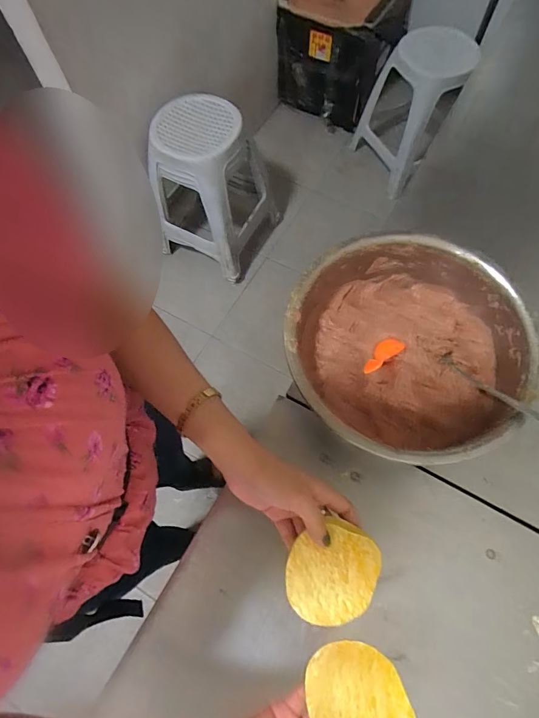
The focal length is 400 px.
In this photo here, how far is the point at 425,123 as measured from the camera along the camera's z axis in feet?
4.745

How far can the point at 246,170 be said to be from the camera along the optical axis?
1.430m

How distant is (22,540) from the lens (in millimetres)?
211

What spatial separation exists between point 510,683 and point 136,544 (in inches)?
16.71

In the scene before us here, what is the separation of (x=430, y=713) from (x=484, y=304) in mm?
467

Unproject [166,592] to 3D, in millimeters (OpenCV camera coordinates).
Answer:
(-122, 275, 477)

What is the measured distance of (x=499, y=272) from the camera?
0.492 m

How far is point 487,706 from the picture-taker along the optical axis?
426mm

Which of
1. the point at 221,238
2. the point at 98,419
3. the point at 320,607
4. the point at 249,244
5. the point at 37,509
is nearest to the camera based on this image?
the point at 37,509

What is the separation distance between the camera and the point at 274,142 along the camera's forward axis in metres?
1.609

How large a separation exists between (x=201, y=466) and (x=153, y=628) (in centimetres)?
81.9

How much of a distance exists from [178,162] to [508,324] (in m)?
1.021

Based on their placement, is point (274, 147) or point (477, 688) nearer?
point (477, 688)

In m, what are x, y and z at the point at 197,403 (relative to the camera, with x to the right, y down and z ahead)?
(-0.066, 0.041, 0.371)

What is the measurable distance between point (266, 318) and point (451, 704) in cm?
116.9

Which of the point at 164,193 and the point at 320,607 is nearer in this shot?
the point at 320,607

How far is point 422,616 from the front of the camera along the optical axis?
1.506 ft

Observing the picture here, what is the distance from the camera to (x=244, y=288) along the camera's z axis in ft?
4.965

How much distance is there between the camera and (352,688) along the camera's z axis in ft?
1.038

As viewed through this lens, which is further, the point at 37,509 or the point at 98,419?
the point at 98,419

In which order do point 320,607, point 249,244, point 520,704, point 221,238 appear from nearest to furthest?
point 320,607
point 520,704
point 221,238
point 249,244

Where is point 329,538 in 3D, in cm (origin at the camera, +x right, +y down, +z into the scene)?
(5.4, 16.4, 36.8)

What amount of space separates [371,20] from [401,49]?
0.548 feet
